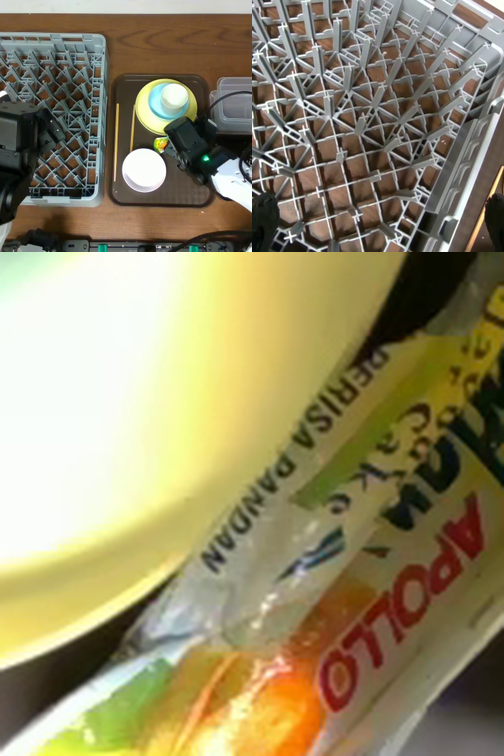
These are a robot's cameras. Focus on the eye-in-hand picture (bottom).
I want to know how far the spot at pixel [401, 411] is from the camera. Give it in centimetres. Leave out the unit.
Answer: 12.0
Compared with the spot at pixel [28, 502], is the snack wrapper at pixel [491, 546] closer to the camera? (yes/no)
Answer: Yes
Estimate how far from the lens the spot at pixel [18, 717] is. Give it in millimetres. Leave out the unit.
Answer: 167
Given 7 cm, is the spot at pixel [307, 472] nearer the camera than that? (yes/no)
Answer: No
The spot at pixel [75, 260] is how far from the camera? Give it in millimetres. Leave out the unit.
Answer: 148
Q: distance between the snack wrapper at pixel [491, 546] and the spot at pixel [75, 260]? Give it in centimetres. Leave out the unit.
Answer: 6.9
